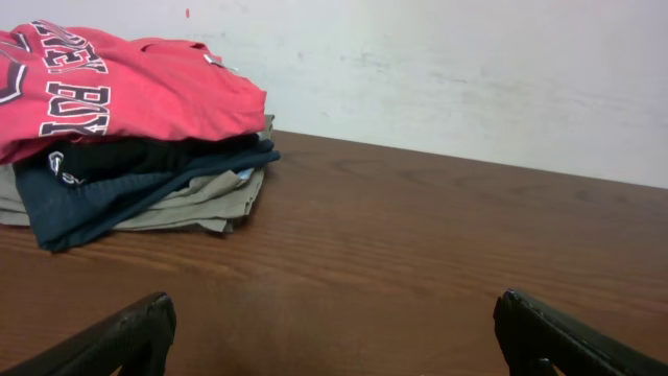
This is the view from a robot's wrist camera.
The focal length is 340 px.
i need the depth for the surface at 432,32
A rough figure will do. 528 mm
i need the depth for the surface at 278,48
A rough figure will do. 537 mm
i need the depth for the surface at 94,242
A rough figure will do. 316 mm
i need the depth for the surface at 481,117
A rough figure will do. 603 mm
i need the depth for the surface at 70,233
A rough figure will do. 301 mm
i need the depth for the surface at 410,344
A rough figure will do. 284 mm
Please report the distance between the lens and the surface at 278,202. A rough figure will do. 425 mm
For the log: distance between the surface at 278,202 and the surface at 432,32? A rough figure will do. 359 mm
